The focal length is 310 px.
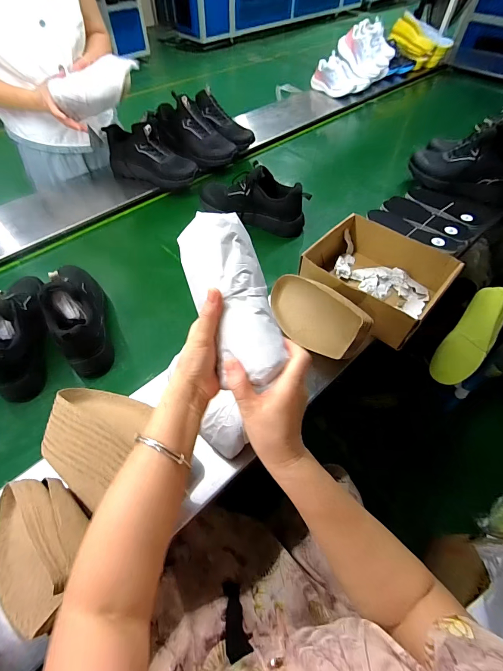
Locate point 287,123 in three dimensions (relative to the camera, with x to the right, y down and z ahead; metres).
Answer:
(0.144, -0.872, 1.275)

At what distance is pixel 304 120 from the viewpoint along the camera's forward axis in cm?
127.6

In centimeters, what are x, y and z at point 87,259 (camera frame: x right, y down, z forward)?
(-47.6, -22.2, 88.0)

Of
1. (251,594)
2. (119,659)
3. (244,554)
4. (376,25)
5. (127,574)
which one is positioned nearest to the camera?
(119,659)

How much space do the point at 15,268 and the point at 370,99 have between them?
165.0 cm

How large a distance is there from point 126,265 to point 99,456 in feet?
2.164

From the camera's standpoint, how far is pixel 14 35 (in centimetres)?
72.1

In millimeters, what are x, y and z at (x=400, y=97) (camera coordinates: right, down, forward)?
(729, -1177, 1553)

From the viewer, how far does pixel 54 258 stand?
0.837 metres

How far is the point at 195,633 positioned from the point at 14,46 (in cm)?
129.8

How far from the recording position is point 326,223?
0.877 metres

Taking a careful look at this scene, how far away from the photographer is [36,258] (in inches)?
32.28

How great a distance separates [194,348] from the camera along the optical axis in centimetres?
33.4

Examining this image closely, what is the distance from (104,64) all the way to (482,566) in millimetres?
1421

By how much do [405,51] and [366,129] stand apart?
43.3 centimetres

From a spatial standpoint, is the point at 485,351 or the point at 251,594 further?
the point at 485,351

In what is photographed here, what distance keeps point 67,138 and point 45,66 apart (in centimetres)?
16.6

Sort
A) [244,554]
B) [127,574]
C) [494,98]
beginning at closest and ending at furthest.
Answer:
[127,574] → [244,554] → [494,98]

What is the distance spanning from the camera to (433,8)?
1.732 m

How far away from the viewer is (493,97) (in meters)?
1.718

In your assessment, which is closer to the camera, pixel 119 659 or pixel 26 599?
pixel 119 659

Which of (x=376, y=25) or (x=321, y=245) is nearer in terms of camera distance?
(x=321, y=245)

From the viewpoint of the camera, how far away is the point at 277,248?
2.821 feet
